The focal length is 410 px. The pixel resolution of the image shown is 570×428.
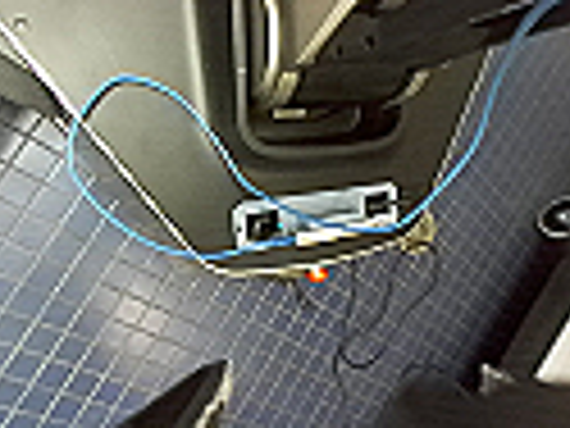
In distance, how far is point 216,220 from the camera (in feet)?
1.366

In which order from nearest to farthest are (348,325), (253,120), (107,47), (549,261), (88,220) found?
1. (107,47)
2. (253,120)
3. (88,220)
4. (348,325)
5. (549,261)

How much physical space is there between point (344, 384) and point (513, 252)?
0.643m

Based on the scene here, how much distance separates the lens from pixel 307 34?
1.074 feet

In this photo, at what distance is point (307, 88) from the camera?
37.4 cm

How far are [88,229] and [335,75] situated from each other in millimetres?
499

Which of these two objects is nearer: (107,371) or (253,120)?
(253,120)

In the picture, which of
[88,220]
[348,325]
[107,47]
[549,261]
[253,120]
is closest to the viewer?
[107,47]

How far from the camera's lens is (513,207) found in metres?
1.161

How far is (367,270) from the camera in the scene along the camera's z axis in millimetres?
961

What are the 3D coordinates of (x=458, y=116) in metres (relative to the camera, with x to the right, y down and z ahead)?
(0.229, -0.130, 0.547)

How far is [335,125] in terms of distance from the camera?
0.515m

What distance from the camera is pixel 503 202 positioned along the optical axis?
113.9cm

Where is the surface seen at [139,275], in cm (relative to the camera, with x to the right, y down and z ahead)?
(-26.1, 11.0, 72.1)

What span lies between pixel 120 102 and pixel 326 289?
25.81 inches

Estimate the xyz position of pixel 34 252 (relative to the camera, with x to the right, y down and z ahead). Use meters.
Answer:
(-0.400, 0.062, 0.639)

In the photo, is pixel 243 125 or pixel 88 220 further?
pixel 88 220

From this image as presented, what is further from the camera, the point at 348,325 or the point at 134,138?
the point at 348,325

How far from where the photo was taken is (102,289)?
697 millimetres

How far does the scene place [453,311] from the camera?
3.721ft

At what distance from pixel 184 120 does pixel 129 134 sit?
5.3cm

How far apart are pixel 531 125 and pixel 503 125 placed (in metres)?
0.113

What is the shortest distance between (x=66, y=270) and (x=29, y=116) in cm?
24.9
